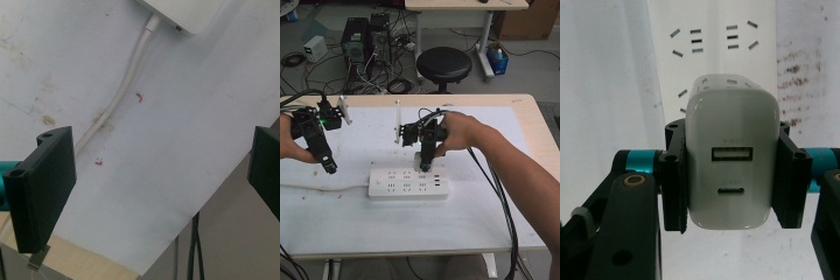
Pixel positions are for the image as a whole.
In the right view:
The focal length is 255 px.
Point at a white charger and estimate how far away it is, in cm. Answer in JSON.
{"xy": [732, 169], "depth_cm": 9.3}
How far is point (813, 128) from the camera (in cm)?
22.5
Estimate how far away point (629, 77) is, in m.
0.213
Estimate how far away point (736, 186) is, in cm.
9.5
